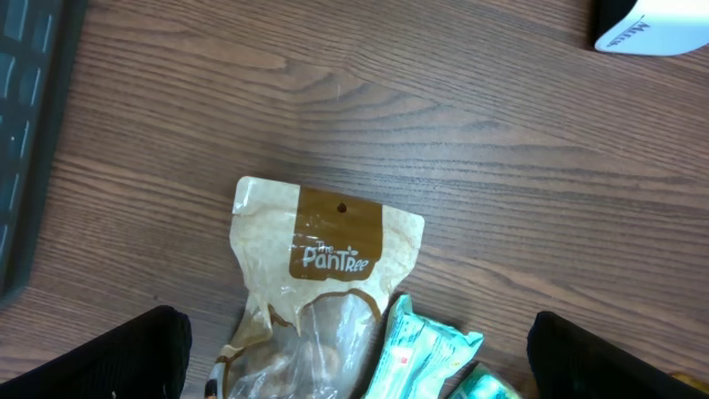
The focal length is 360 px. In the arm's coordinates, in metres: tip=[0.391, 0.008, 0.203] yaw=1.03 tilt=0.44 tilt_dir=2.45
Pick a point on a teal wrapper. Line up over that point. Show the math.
Teal wrapper: at (427, 355)
Spot straight below the gripper: (337, 244)
Gap right in the image ≈ 0.072 m
Gap up in the image ≈ -0.089 m
Image right, in the arm's axes = (cos(yaw), sin(yaw)) = (cos(1.03), sin(1.03)) = (0.515, 0.857)
Image up, in the arm's axes = (-sin(yaw), cos(yaw)) = (-0.857, 0.515)
Move = gap right · image right + gap up · image up = 0.072 · (0.515, 0.857) + (-0.089) · (-0.857, 0.515) = (0.113, 0.016) m
Goal = tip + move = (0.391, 0.008) + (0.113, 0.016) = (0.504, 0.024) m
Distance to move = √(0.113² + 0.016²) = 0.114 m
Lined up already (within 0.02 m)? 0.114 ≥ 0.02, so no
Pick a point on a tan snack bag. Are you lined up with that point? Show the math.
Tan snack bag: at (327, 249)
Spot straight below the gripper: (337, 244)
Gap right in the image ≈ -0.007 m
Gap up in the image ≈ -0.004 m
Image right, in the arm's axes = (cos(yaw), sin(yaw)) = (cos(1.03), sin(1.03)) = (0.515, 0.857)
Image up, in the arm's axes = (-sin(yaw), cos(yaw)) = (-0.857, 0.515)
Move = gap right · image right + gap up · image up = -0.007 · (0.515, 0.857) + (-0.004) · (-0.857, 0.515) = (0.000, -0.008) m
Goal = tip + move = (0.391, 0.008) + (0.000, -0.008) = (0.391, 0.000) m
Distance to move = √(0.000² + (-0.008)²) = 0.008 m
Lined up (within 0.02 m)? 0.008 < 0.02, so yes
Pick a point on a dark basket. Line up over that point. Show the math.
Dark basket: at (28, 133)
Spot straight below the gripper: (337, 244)
Gap right in the image ≈ -0.217 m
Gap up in the image ≈ 0.075 m
Image right, in the arm's axes = (cos(yaw), sin(yaw)) = (cos(1.03), sin(1.03)) = (0.515, 0.857)
Image up, in the arm's axes = (-sin(yaw), cos(yaw)) = (-0.857, 0.515)
Move = gap right · image right + gap up · image up = -0.217 · (0.515, 0.857) + 0.075 · (-0.857, 0.515) = (-0.176, -0.147) m
Goal = tip + move = (0.391, 0.008) + (-0.176, -0.147) = (0.215, -0.139) m
Distance to move = √((-0.176)² + (-0.147)²) = 0.229 m
Lined up already (within 0.02 m)? 0.229 ≥ 0.02, so no
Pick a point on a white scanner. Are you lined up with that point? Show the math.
White scanner: at (654, 28)
Spot straight below the gripper: (337, 244)
Gap right in the image ≈ 0.240 m
Gap up in the image ≈ 0.166 m
Image right, in the arm's axes = (cos(yaw), sin(yaw)) = (cos(1.03), sin(1.03)) = (0.515, 0.857)
Image up, in the arm's axes = (-sin(yaw), cos(yaw)) = (-0.857, 0.515)
Move = gap right · image right + gap up · image up = 0.240 · (0.515, 0.857) + 0.166 · (-0.857, 0.515) = (-0.019, 0.291) m
Goal = tip + move = (0.391, 0.008) + (-0.019, 0.291) = (0.372, 0.299) m
Distance to move = √((-0.019)² + 0.291²) = 0.292 m
Lined up (within 0.02 m)? 0.292 ≥ 0.02, so no
